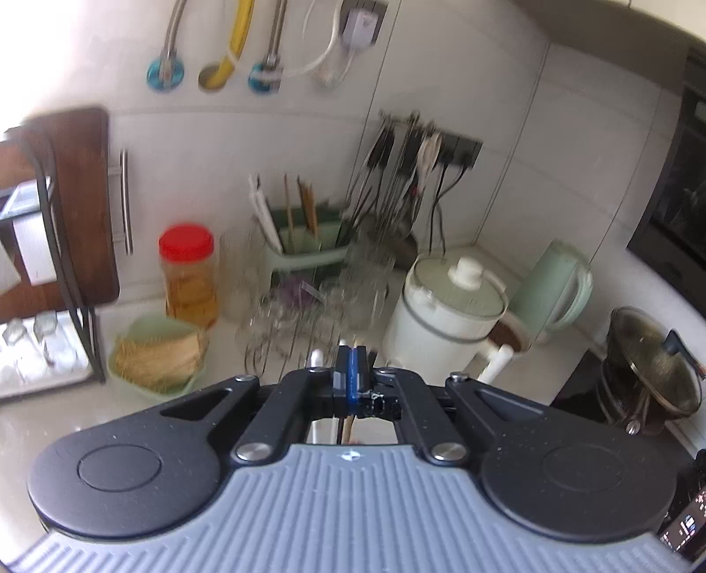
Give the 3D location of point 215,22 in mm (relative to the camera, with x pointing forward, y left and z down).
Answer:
(343, 200, -374)

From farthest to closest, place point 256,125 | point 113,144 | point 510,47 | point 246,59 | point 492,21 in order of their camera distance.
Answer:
1. point 510,47
2. point 492,21
3. point 256,125
4. point 246,59
5. point 113,144

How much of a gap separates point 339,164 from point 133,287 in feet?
1.563

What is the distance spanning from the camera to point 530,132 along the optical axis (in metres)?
0.919

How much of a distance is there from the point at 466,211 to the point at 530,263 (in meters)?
0.294

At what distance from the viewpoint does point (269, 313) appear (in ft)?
1.541

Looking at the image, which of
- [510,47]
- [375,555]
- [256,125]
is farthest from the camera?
[510,47]

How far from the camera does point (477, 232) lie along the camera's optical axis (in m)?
1.150

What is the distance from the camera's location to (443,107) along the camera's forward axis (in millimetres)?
702

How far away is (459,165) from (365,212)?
352 mm

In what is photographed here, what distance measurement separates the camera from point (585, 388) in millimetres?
641

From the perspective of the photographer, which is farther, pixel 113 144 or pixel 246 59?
pixel 246 59

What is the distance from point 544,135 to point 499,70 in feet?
0.979

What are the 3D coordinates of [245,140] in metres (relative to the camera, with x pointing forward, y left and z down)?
(0.500, 0.179, -0.230)

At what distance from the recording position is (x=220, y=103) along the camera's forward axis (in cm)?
43.5

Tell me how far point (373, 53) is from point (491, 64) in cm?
40.3

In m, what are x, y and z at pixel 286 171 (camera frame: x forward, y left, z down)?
(0.584, 0.122, -0.199)

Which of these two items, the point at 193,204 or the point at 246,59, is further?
the point at 193,204

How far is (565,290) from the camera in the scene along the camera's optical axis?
67.0 centimetres

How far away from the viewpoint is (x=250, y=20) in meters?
0.328

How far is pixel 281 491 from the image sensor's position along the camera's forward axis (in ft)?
0.157

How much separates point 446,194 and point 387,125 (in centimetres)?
39.4

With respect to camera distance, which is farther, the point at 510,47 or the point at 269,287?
the point at 510,47
